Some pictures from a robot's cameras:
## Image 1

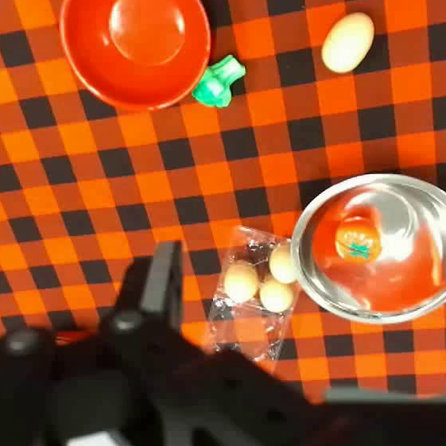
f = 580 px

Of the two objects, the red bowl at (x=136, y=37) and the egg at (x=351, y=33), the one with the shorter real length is the egg.
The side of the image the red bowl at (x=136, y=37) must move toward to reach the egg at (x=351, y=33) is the right.
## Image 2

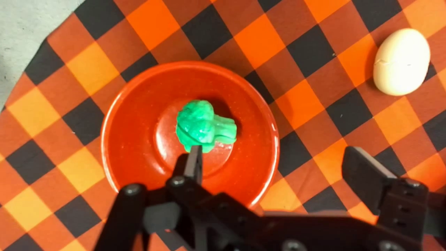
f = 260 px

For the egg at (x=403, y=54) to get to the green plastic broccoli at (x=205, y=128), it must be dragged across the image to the left.
